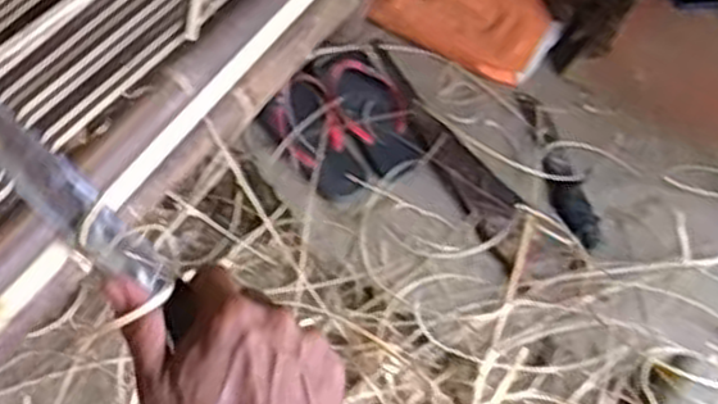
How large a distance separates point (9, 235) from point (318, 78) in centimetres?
59.2

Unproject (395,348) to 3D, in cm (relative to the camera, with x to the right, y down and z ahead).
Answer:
(4.9, 20.3, 137.3)

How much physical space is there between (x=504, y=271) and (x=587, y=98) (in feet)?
1.078

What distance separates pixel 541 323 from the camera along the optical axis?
1.415 m

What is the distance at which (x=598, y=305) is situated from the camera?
1.406 metres

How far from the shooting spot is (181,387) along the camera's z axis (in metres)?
0.470

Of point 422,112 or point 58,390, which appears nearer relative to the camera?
point 58,390

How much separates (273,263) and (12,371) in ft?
1.293

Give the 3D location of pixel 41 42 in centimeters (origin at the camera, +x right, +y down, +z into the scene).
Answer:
(-38.8, -19.5, 114.7)

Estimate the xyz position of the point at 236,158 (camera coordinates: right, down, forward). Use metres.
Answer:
(-0.185, -0.066, 1.460)

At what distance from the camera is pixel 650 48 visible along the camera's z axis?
1.454 metres

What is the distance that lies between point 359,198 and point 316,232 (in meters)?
0.085

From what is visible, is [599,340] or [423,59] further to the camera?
[423,59]

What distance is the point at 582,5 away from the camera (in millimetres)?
1583

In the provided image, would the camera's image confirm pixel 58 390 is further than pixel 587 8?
No

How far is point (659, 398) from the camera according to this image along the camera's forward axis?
1.325 meters

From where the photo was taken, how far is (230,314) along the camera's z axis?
48.4cm

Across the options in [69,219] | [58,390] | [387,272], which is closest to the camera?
[69,219]

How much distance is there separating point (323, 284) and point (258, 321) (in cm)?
91.1

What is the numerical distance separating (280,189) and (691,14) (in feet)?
2.046

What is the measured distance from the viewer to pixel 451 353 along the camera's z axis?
138.7 centimetres

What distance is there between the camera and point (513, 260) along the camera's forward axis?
1.435 meters

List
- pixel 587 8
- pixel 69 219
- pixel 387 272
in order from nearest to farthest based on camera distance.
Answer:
pixel 69 219, pixel 387 272, pixel 587 8
